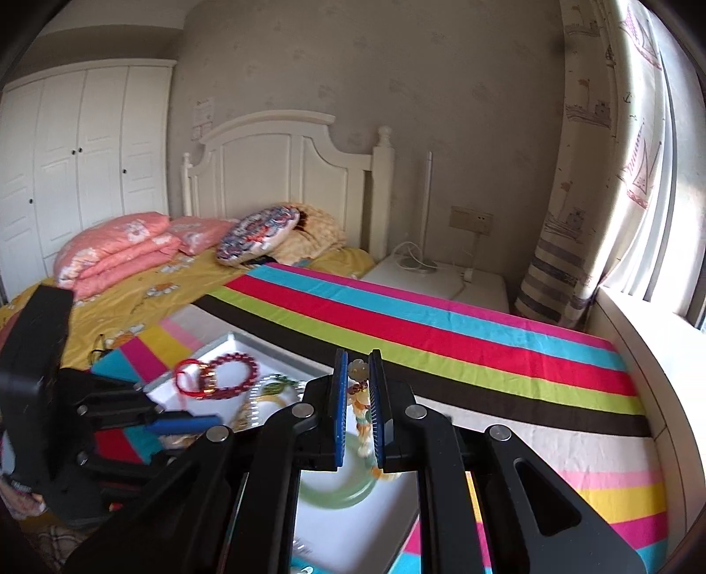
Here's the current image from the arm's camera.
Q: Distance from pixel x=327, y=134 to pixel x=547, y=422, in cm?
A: Estimated: 128.7 centimetres.
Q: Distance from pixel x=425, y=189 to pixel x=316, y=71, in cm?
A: Estimated: 83.6 centimetres.
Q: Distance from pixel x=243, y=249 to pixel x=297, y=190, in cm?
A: Estimated: 50.0 centimetres.
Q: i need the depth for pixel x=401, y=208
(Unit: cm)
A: Roughly 112.9 centimetres.
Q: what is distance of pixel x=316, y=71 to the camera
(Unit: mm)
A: It's about 1014 millimetres away.
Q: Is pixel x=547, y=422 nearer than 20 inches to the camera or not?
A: Yes.
